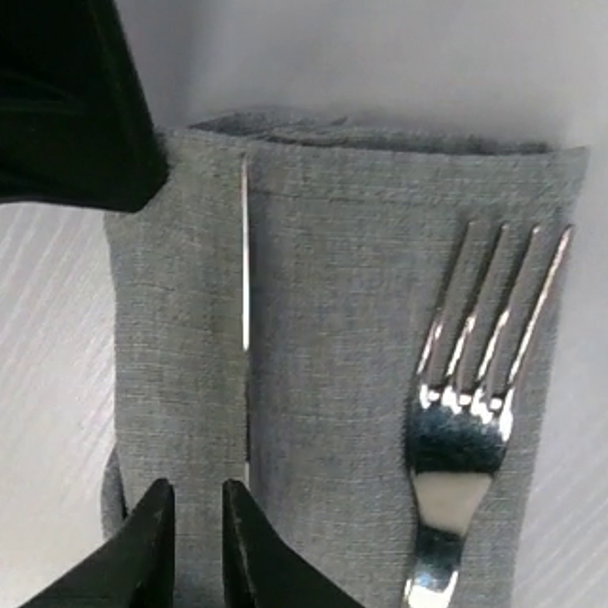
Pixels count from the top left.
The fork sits 6.6cm from the gripper's fingertips.
